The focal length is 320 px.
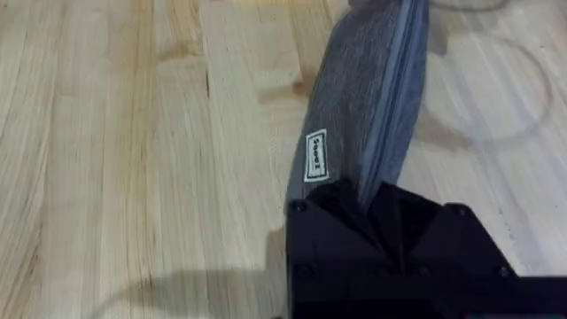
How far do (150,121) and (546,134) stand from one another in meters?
0.362

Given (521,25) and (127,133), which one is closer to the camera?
(127,133)

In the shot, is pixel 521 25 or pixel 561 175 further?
pixel 521 25

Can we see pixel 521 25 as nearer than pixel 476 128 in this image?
No

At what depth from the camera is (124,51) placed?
313 mm

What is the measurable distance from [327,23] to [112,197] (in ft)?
0.868

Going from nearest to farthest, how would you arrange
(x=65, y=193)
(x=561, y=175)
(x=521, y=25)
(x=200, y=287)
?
1. (x=200, y=287)
2. (x=65, y=193)
3. (x=561, y=175)
4. (x=521, y=25)

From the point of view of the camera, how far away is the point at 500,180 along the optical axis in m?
0.279

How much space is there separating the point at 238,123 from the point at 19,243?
0.191 meters

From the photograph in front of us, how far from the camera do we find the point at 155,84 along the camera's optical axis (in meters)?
0.300

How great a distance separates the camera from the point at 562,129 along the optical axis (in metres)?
0.301

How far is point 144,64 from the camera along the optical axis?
308 mm

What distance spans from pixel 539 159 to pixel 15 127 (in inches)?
18.17

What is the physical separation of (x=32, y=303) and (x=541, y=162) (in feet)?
1.391

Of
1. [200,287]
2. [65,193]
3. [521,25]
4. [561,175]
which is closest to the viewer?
[200,287]

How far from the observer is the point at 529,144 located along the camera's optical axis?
0.963 ft

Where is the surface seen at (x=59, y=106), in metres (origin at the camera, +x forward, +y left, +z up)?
(0.287, 0.197, 0.050)

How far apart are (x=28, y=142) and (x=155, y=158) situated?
10.9 centimetres

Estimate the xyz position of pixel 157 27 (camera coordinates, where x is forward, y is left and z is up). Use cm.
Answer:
(32.6, 12.5, 13.7)

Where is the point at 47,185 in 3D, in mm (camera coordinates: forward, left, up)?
(260, 188, -18)

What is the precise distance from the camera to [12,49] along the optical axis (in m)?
0.309

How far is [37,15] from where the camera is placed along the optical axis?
0.325 meters

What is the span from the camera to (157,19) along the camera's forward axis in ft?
1.080
